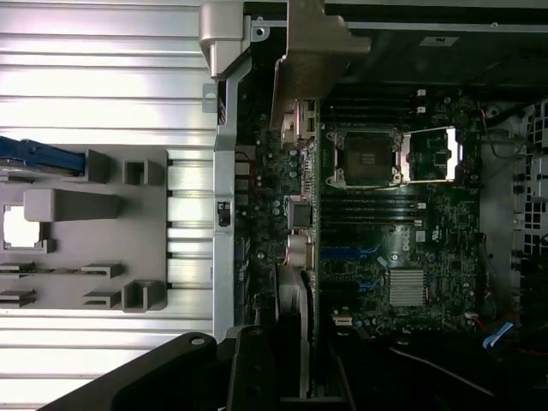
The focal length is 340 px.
Width of the finned heatsink please.
1) 3 cm 2) 4 cm 3) 7 cm
-> 2)
